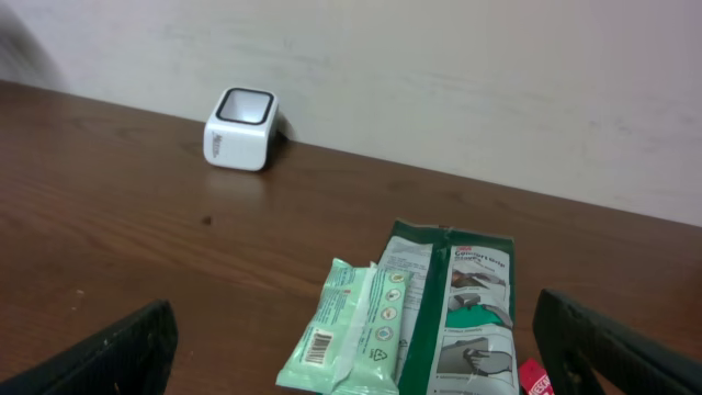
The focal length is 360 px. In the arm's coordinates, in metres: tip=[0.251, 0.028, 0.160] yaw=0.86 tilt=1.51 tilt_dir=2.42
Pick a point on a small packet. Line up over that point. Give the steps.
Small packet: at (340, 363)
Spot straight below the gripper: below the image
Gap right in the image ≈ 0.014 m
Gap up in the image ≈ 0.095 m
Image right, in the arm's axes = (cos(yaw), sin(yaw)) = (cos(0.86), sin(0.86)) = (0.652, 0.758)
Image up, in the arm's axes = (-sin(yaw), cos(yaw)) = (-0.758, 0.652)
Move = gap right · image right + gap up · image up = 0.014 · (0.652, 0.758) + 0.095 · (-0.758, 0.652) = (-0.063, 0.073) m
New position = tip + move = (0.251, 0.028) + (-0.063, 0.073) = (0.188, 0.101) m
Distance to move = √((-0.063)² + 0.073²) = 0.096 m
Lined up before moving (within 0.02 m)? 0.096 ≥ 0.02, so no
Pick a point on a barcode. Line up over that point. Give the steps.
Barcode: at (320, 343)
Spot straight below the gripper: below the image
Gap right in the image ≈ 0.000 m
Gap up in the image ≈ 0.112 m
Image right, in the arm's axes = (cos(yaw), sin(yaw)) = (cos(0.86), sin(0.86)) = (0.652, 0.758)
Image up, in the arm's axes = (-sin(yaw), cos(yaw)) = (-0.758, 0.652)
Move = gap right · image right + gap up · image up = 0.000 · (0.652, 0.758) + 0.112 · (-0.758, 0.652) = (-0.085, 0.073) m
New position = tip + move = (0.251, 0.028) + (-0.085, 0.073) = (0.166, 0.101) m
Distance to move = √((-0.085)² + 0.073²) = 0.112 m
Lined up before moving (within 0.02 m)? 0.112 ≥ 0.02, so no
